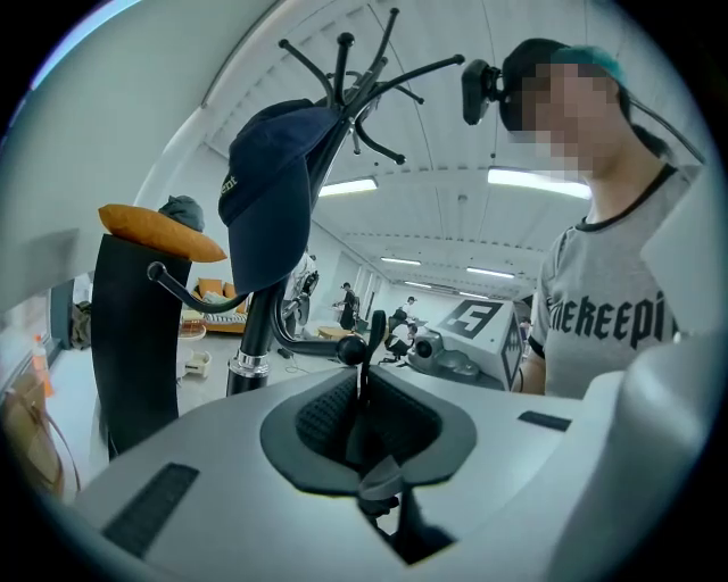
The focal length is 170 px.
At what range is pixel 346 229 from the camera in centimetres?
433.2

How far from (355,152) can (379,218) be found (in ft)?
10.53

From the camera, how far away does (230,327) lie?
2.09m

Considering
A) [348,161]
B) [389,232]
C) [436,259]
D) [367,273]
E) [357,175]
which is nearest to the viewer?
[348,161]

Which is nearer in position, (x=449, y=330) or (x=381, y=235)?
(x=449, y=330)

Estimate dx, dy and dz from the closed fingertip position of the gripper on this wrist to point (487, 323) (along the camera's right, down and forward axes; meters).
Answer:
(0.097, -0.023, 0.013)

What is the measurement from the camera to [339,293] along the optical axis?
497.5 cm

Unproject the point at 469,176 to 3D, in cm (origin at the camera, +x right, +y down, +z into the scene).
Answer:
(133.6, -136.5, 169.8)

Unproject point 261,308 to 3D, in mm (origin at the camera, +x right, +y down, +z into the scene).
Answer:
(-107, 24, 167)

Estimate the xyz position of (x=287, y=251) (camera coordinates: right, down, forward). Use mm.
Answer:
(-67, -32, 146)

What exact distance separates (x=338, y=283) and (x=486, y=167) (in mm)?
4217

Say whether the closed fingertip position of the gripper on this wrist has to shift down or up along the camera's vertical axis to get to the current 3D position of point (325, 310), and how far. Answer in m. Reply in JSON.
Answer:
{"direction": "down", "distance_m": 0.617}

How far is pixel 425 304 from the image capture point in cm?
498.4

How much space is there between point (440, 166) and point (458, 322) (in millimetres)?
2356

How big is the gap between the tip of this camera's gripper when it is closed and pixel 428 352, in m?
0.07

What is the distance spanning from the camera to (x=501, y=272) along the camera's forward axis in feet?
12.40

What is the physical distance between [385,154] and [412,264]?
5016mm

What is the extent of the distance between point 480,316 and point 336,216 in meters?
4.05

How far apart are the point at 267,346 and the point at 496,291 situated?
6225mm

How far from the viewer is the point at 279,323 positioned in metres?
0.16

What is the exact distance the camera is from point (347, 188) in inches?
82.70

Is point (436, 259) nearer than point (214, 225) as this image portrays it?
No

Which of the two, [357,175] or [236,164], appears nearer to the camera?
[236,164]

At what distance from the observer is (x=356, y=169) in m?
2.19

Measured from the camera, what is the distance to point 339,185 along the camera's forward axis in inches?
82.08

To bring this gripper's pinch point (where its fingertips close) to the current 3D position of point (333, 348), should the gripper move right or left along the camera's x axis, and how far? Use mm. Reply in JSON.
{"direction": "left", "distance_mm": 27}

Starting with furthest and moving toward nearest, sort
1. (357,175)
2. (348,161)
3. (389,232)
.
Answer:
(389,232) > (357,175) > (348,161)
